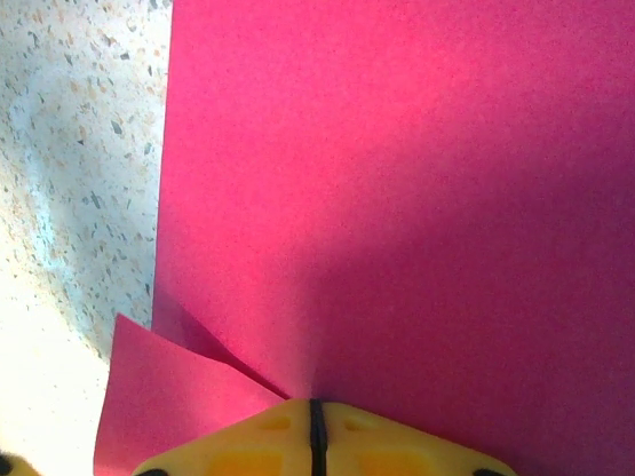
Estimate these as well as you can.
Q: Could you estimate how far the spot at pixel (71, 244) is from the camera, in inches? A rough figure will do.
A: That's 6 inches.
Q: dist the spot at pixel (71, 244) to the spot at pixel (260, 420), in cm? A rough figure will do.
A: They're about 10 centimeters apart.
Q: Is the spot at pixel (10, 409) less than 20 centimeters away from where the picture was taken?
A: No
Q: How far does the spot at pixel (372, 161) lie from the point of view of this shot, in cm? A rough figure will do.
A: Looks like 7 centimeters.
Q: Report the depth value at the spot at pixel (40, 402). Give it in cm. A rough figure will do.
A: I'd say 22 centimeters.
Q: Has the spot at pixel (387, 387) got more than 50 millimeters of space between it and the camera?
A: Yes
